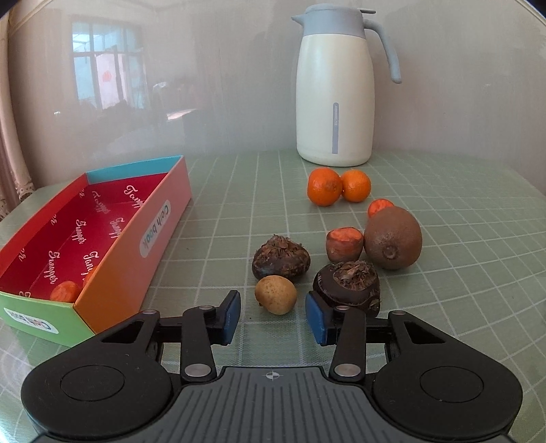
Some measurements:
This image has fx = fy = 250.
Not the pixel distance, the real one: how far is point (144, 308) from the brown kiwi at pixel (392, 238)?

~192 millimetres

Need to know the nearer one: the cream thermos jug at pixel (334, 89) or the colourful box at pixel (160, 228).

the colourful box

the brown kiwi at pixel (392, 238) further from lens than point (431, 87)
Answer yes or no.

no

In this image, which is closer: point (205, 153) or the small tan longan at pixel (275, 294)?

the small tan longan at pixel (275, 294)

What's the depth to point (144, 308)?

~172 millimetres

What's the depth of point (177, 71) in this frame?

~388 millimetres

